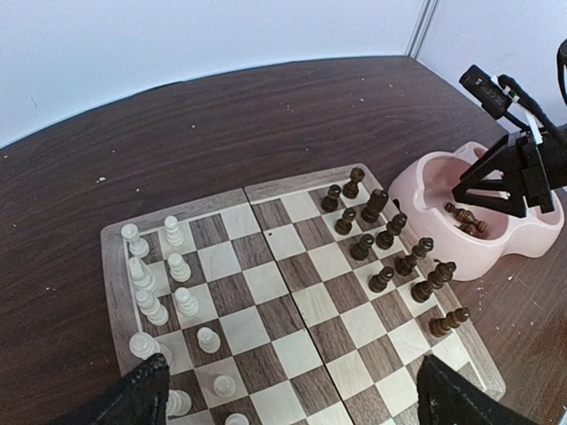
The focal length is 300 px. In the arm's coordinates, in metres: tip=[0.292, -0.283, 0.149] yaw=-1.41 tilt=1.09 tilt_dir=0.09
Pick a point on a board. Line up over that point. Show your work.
Board: pixel (322, 350)
Going straight down, the gripper lands at: (271, 396)
Gap right in the image: about 0.036 m
Gap up in the image: about 0.036 m
Image right, in the arm's axes = (cos(yaw), sin(yaw)) = (cos(-1.41), sin(-1.41)) = (0.160, -0.987)
Image up, in the arm's axes = (-sin(yaw), cos(yaw)) = (0.987, 0.160)
Move = gap right * image right + gap up * image up = 0.036 * (0.160, -0.987) + 0.036 * (0.987, 0.160) = (0.041, -0.030) m
New position = tip + move = (0.292, -0.283) + (0.041, -0.030) = (0.333, -0.313) m
Distance to move = sqrt(0.041^2 + (-0.030)^2) = 0.051 m
Lined up already (within 0.02 m)? 0.051 >= 0.02, so no
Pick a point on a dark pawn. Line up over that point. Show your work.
Dark pawn: pixel (343, 226)
Going straight down, the gripper lands at: (271, 396)
Gap right in the image: about 0.057 m
Gap up in the image: about 0.143 m
Image right, in the arm's axes = (cos(yaw), sin(yaw)) = (cos(-1.41), sin(-1.41)) = (0.160, -0.987)
Image up, in the arm's axes = (-sin(yaw), cos(yaw)) = (0.987, 0.160)
Move = gap right * image right + gap up * image up = 0.057 * (0.160, -0.987) + 0.143 * (0.987, 0.160) = (0.150, -0.033) m
New position = tip + move = (0.292, -0.283) + (0.150, -0.033) = (0.442, -0.316) m
Distance to move = sqrt(0.150^2 + (-0.033)^2) = 0.154 m
Lined up already (within 0.02 m)? 0.154 >= 0.02, so no
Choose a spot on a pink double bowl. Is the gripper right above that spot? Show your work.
Pink double bowl: pixel (422, 189)
Going straight down, the gripper lands at: (271, 396)
Gap right in the image: about 0.145 m
Gap up in the image: about 0.189 m
Image right, in the arm's axes = (cos(yaw), sin(yaw)) = (cos(-1.41), sin(-1.41)) = (0.160, -0.987)
Image up, in the arm's axes = (-sin(yaw), cos(yaw)) = (0.987, 0.160)
Move = gap right * image right + gap up * image up = 0.145 * (0.160, -0.987) + 0.189 * (0.987, 0.160) = (0.210, -0.113) m
New position = tip + move = (0.292, -0.283) + (0.210, -0.113) = (0.502, -0.396) m
Distance to move = sqrt(0.210^2 + (-0.113)^2) = 0.238 m
Lined up (within 0.02 m)? 0.238 >= 0.02, so no
